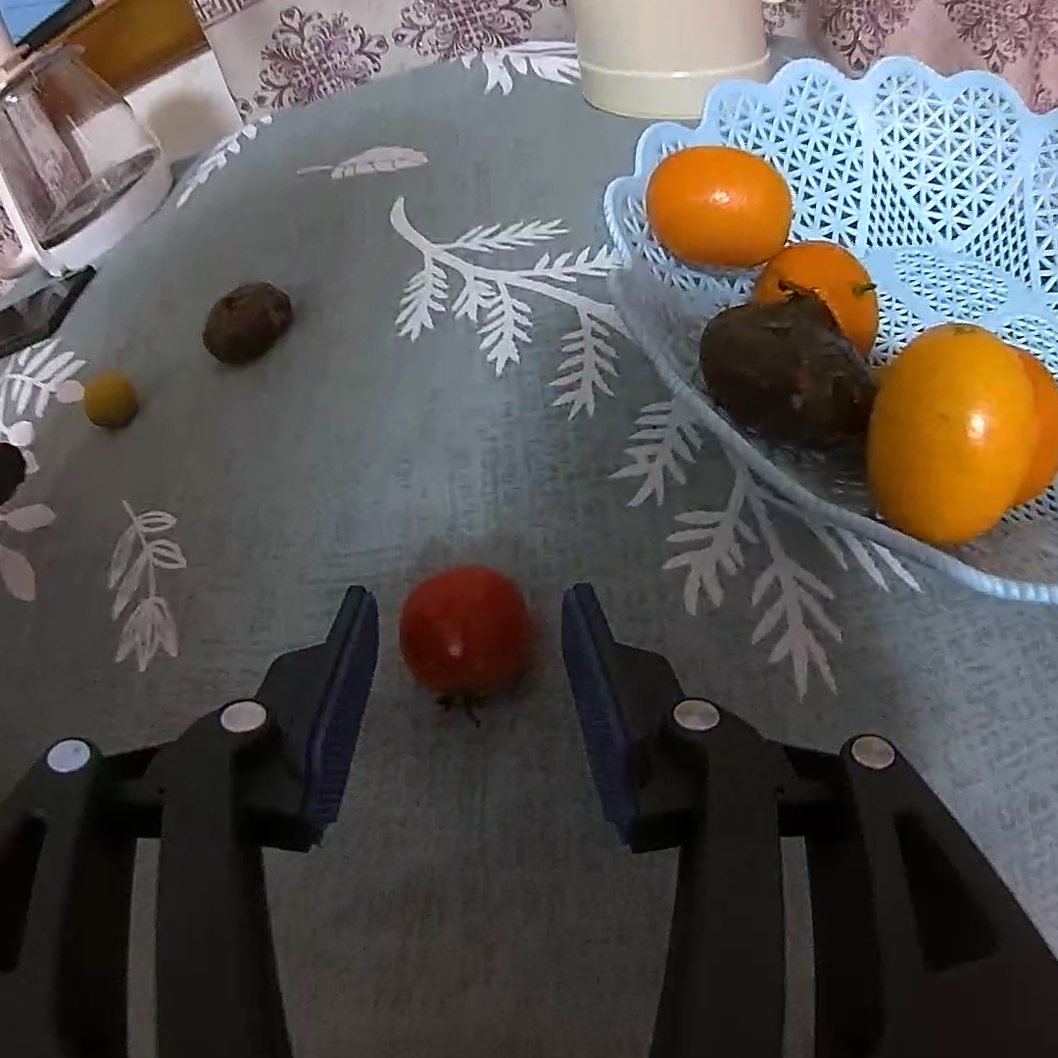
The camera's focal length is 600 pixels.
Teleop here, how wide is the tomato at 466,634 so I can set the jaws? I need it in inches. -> 1.0in
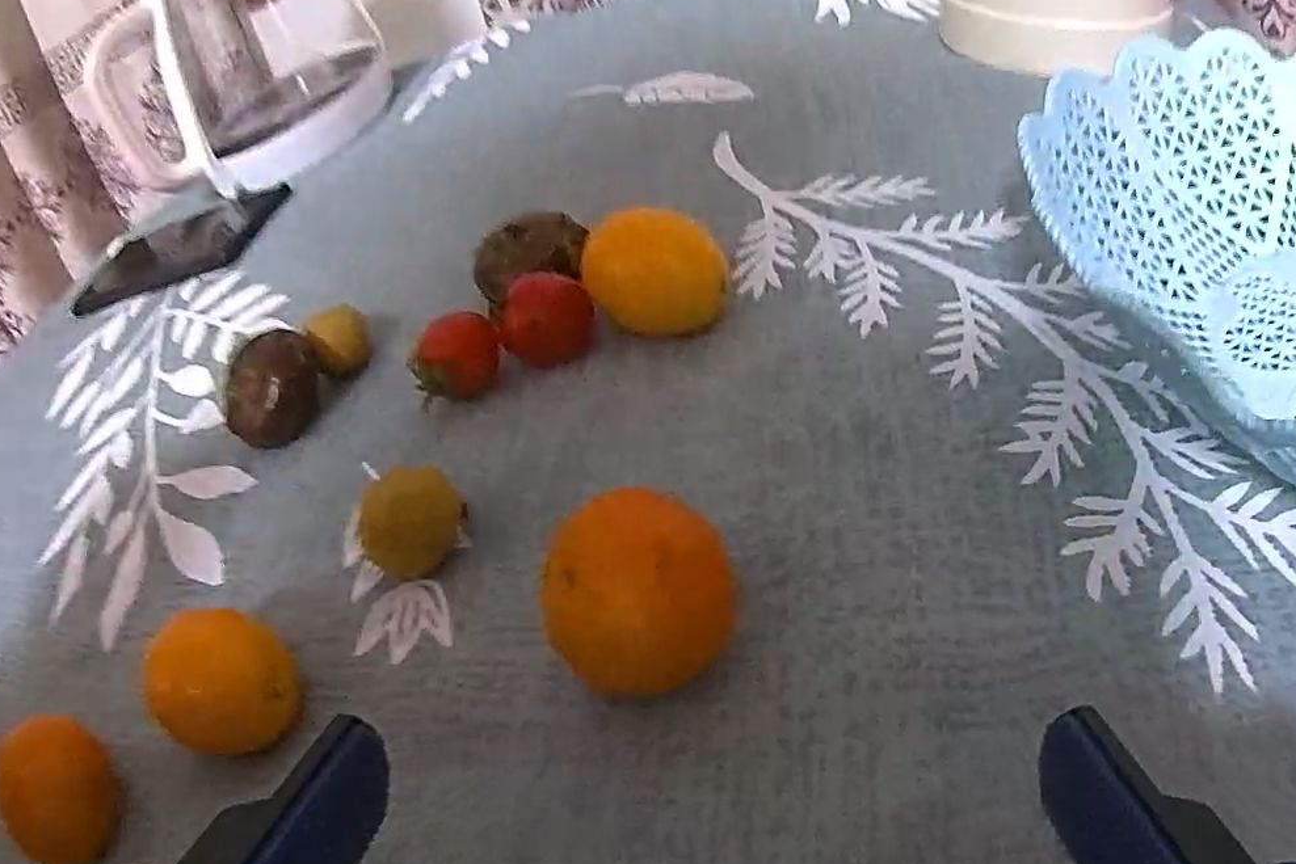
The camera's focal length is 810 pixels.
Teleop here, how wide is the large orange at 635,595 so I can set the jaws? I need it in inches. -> 1.5in
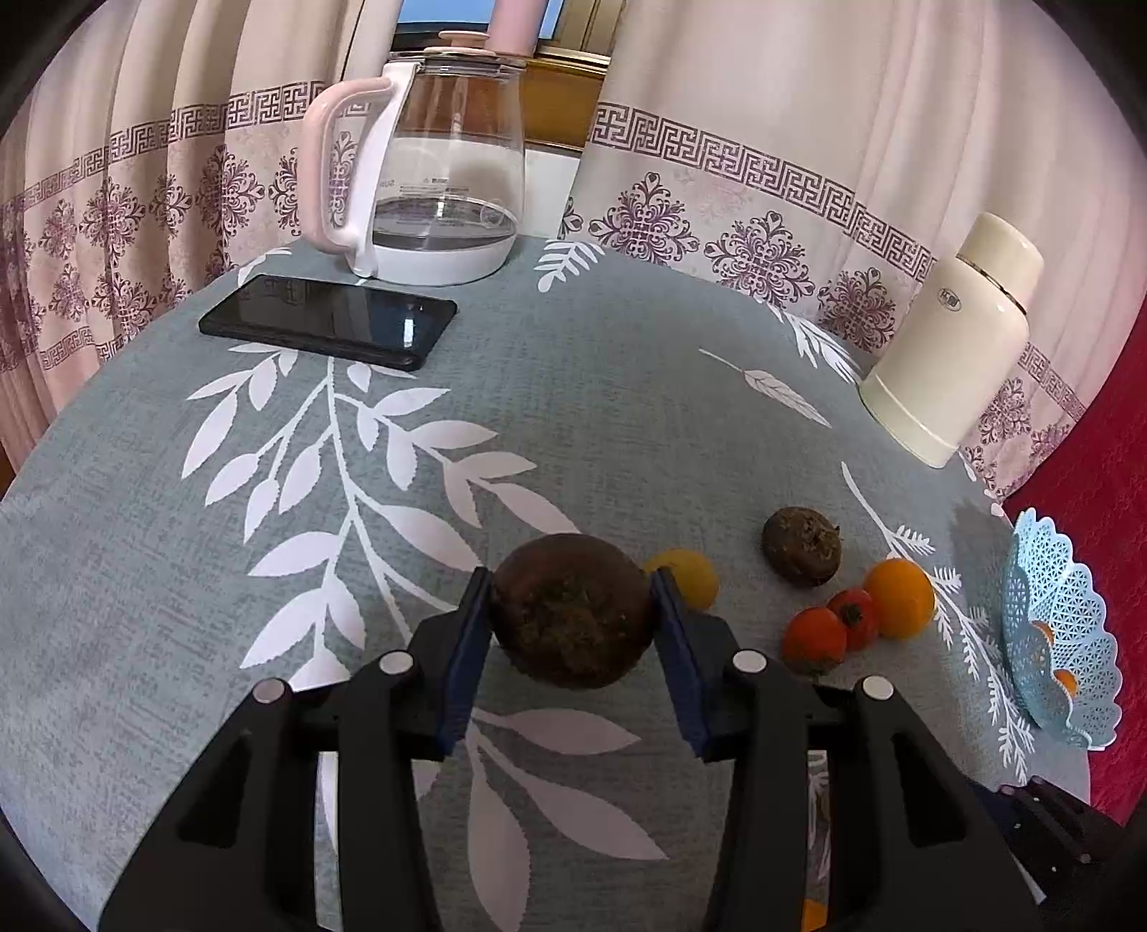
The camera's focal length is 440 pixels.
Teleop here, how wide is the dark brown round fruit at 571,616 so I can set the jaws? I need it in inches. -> 1.6in
